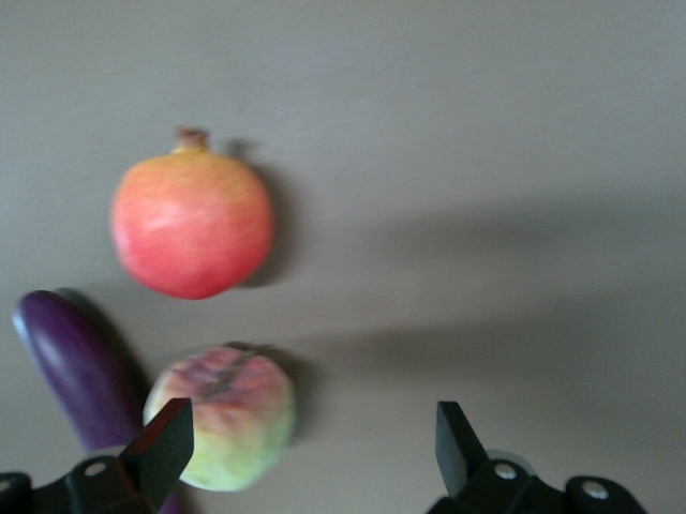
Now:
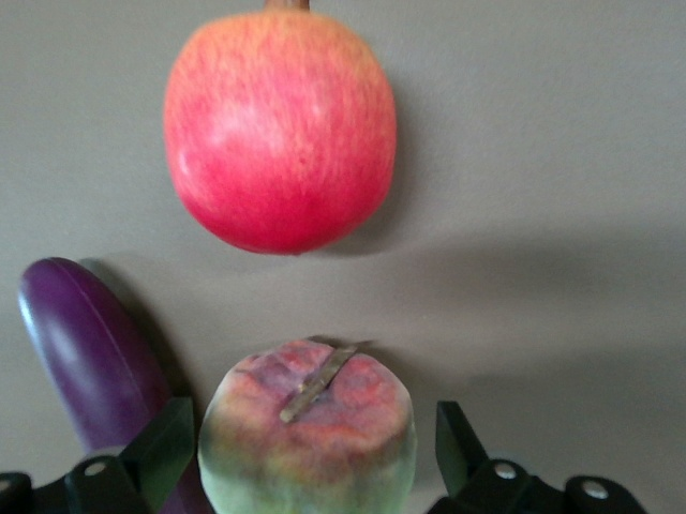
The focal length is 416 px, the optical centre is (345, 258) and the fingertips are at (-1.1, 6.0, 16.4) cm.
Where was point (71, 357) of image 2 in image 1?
[57, 362]
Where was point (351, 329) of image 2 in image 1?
[257, 336]
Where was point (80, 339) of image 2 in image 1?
[63, 350]
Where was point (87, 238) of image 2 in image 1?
[63, 273]
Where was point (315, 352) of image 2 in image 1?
[229, 355]
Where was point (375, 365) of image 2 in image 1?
[266, 363]
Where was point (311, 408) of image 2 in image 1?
[218, 393]
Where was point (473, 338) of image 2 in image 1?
[339, 342]
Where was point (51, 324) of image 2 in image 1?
[41, 340]
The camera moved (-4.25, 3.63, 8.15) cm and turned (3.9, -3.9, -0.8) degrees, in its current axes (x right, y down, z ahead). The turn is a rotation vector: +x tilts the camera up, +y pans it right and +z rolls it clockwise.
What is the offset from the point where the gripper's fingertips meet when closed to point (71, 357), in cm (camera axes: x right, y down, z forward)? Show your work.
Same point in image 1: (57, 362)
Lens distortion: small
Without the rotation = (57, 362) rotated by (-3.9, 3.9, 0.8) degrees = (91, 384)
Shift in y = 384 - 357 = 27 px
Pixels from centre = 384 - 258 = 126 px
Depth = (focal length * move down - pixels from centre * move ahead) / shift = (416 * 3.63 - 126 * 8.15) / 27 = (1510.08 - 1026.9) / 27 = 483.18 / 27 = 17.9 cm
Right of the camera ≈ -12.0 cm
Down from the camera ≈ 4.3 cm
Offset = (right, down, depth) - fingertips = (-12.0, 4.3, 17.9) - (-1.1, 6.0, 16.4) = (-10.9, -1.7, 1.5) cm
Between the fingers? no
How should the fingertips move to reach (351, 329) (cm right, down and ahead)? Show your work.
Same point in image 1: (257, 336)
Lens distortion: small
Without the rotation = (257, 336) rotated by (-3.9, 3.9, 0.8) degrees = (284, 364)
Shift in x = 284 - 351 = -67 px
Pixels from centre = 284 - 345 = -61 px
Depth = (focal length * move right - pixels from centre * move ahead) / shift = (416 * (-4.25) - (-61) * 8.15) / (-67) = (-1768 - (-497.15)) / (-67) = -1270.85 / (-67) = 19.0 cm
Right of the camera = (x - centre x) * depth / focal length = (351 - 345) * 19.0 / 416 = 0.3 cm
Down from the camera = (y - centre y) * depth / focal length = (329 - 258) * 19.0 / 416 = 3.2 cm
Offset = (right, down, depth) - fingertips = (0.3, 3.2, 19.0) - (-1.1, 6.0, 16.4) = (1.4, -2.8, 2.6) cm
Between the fingers? no
